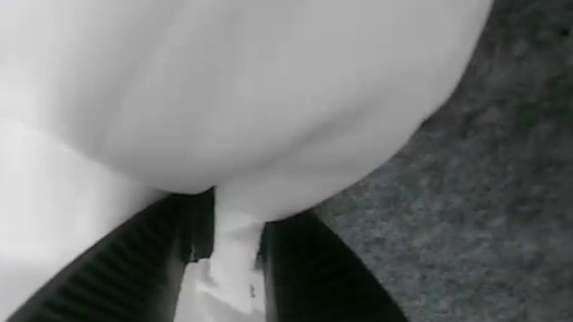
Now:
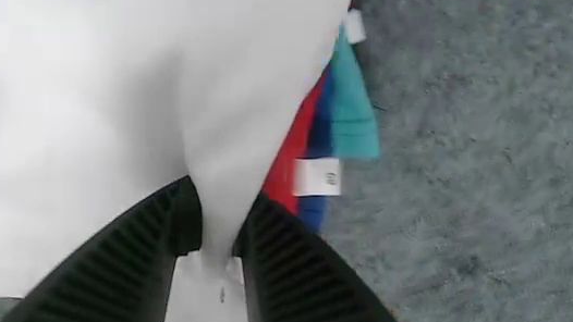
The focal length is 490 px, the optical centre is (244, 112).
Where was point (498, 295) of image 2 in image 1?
out of view
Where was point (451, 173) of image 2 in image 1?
out of view
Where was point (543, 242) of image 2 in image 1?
out of view
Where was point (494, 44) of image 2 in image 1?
out of view
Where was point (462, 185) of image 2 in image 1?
out of view
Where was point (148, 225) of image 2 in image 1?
on the gripper
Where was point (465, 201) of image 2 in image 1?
out of view
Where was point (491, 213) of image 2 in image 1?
out of view
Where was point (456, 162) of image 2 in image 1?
out of view
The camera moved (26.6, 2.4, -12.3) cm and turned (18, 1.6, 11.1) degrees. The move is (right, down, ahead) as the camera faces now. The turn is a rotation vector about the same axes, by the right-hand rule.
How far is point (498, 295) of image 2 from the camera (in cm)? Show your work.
Match in image 1: out of view, so can't triangulate
Estimated depth ≈ 26.9 cm
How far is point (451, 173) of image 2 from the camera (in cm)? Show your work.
Match in image 1: out of view, so can't triangulate
Estimated depth ≈ 25.6 cm
